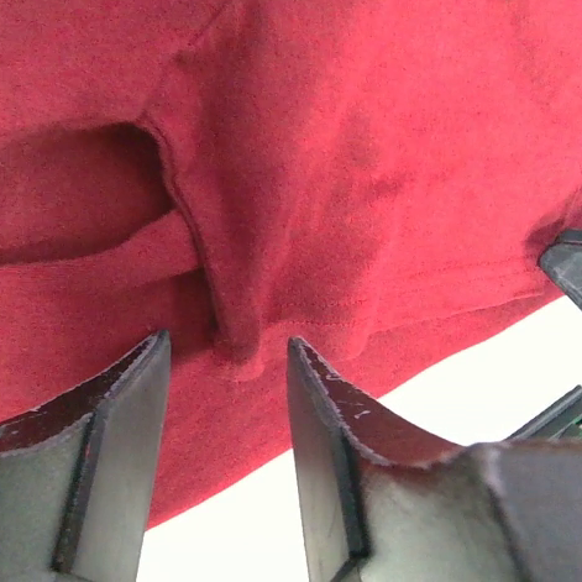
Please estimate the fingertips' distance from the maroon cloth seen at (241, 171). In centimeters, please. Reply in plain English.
5.4 cm, roughly.

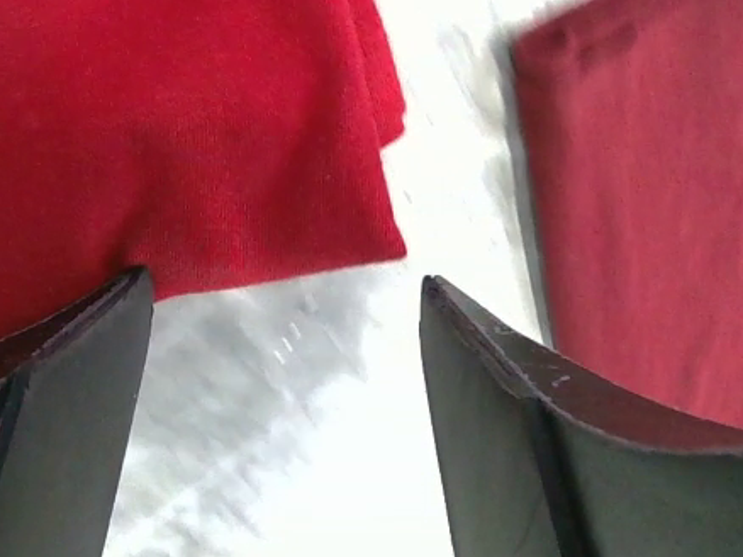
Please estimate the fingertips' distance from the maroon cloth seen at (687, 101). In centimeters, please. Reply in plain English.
13.6 cm, roughly.

